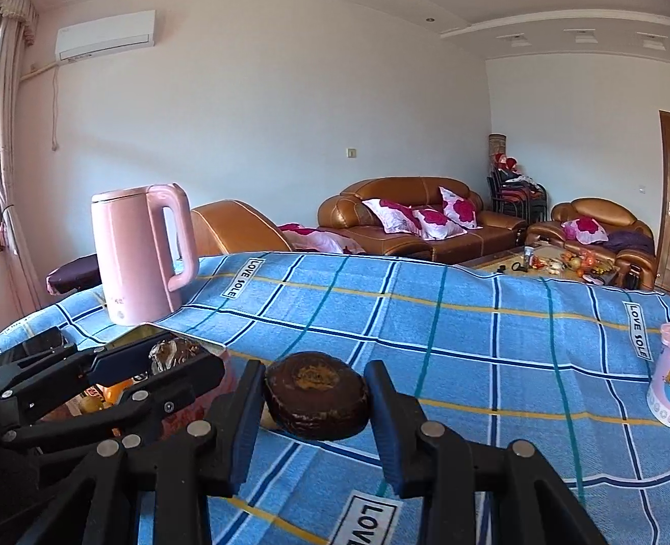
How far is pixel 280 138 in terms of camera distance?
2.41 m

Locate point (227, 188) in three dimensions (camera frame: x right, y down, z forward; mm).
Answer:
(-833, -672, 2299)

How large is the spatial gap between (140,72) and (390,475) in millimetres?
2662

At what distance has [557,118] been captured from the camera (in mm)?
2953

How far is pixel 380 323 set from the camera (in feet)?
1.26

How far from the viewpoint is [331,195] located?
280.3 centimetres

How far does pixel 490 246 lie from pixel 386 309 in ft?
8.68

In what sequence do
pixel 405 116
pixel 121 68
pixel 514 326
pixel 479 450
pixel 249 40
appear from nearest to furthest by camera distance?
pixel 479 450, pixel 514 326, pixel 121 68, pixel 249 40, pixel 405 116

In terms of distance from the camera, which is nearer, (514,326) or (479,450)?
(479,450)

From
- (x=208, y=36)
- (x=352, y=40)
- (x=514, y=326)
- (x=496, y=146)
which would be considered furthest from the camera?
(x=496, y=146)

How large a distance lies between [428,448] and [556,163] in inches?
176.89

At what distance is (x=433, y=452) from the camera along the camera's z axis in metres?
0.07

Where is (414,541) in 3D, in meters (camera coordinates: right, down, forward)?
(0.054, 0.165, 0.136)

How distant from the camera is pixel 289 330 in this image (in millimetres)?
396

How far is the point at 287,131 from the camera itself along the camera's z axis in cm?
243.3

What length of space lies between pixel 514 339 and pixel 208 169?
2362 millimetres

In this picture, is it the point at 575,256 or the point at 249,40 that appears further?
the point at 249,40

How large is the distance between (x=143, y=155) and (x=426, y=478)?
247.7 centimetres

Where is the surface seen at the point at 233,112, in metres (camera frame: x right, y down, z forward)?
(-0.775, -1.276, 2.153)

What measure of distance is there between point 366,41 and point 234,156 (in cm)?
188.7

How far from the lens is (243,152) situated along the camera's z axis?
229.0 cm

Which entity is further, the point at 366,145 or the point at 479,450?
the point at 366,145

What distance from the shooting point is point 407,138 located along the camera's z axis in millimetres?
3102
